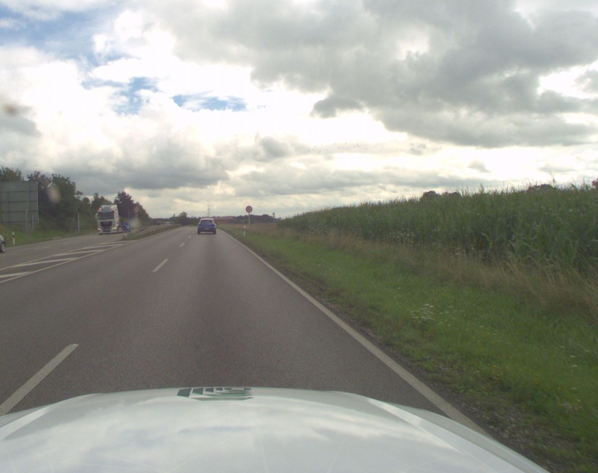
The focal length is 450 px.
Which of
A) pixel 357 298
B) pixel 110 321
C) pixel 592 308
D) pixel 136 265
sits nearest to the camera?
pixel 110 321

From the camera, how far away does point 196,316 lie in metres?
6.87

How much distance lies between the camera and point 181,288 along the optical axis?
9.76 m

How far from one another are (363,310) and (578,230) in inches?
223

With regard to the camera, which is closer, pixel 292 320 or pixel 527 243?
pixel 292 320

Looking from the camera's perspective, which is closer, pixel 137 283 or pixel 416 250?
pixel 137 283

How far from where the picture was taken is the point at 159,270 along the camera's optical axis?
12940mm

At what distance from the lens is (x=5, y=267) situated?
1408 centimetres

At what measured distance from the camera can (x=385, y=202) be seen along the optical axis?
24712mm

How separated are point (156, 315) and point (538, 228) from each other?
314 inches

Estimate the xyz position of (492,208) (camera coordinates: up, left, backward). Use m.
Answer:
(0.79, -5.07, -13.73)

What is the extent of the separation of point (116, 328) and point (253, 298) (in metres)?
3.21

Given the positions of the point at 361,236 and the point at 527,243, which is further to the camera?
the point at 361,236

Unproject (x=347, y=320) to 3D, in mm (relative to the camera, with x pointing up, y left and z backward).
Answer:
(-1226, -638, -7114)

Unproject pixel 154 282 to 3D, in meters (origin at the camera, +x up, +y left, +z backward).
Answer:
(-1.10, 3.58, -10.53)

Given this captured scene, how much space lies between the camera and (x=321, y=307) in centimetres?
799

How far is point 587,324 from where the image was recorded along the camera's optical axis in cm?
720

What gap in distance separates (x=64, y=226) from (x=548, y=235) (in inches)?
2907

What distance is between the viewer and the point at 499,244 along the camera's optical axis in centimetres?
1316

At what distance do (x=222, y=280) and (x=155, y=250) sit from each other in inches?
441

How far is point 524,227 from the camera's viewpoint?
12.1 metres

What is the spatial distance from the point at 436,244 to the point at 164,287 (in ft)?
27.3

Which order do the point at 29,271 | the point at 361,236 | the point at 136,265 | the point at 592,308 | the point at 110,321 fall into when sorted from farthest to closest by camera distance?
the point at 361,236 > the point at 136,265 > the point at 29,271 > the point at 592,308 > the point at 110,321
